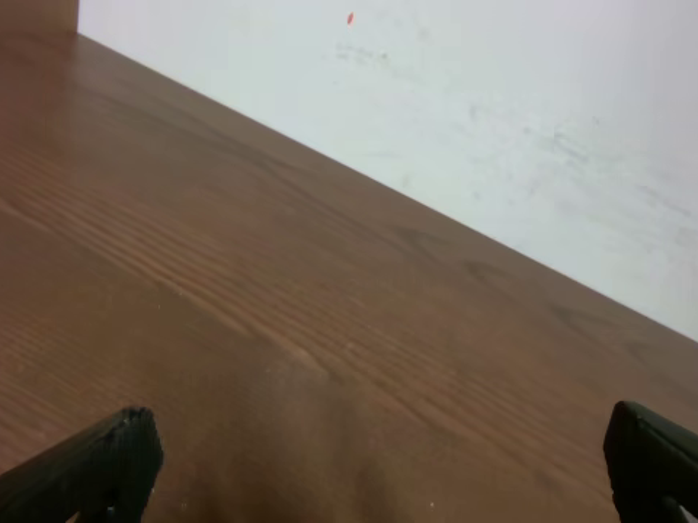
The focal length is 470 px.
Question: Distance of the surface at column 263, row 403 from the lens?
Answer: Estimated at 296 millimeters.

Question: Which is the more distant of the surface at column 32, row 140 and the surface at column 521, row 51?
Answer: My answer is the surface at column 521, row 51.

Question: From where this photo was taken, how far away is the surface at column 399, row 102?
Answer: The depth is 572 millimeters.

